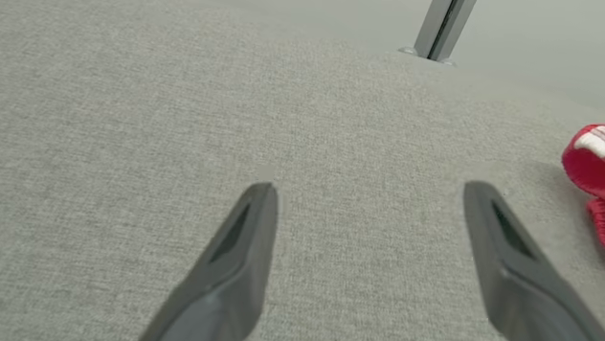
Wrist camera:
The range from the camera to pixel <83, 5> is 0.340 m.
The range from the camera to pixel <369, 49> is 0.405 m.
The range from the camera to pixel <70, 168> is 0.216 m.
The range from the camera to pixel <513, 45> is 0.747 m.
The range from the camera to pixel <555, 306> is 0.067 m.
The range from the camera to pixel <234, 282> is 0.081 m.
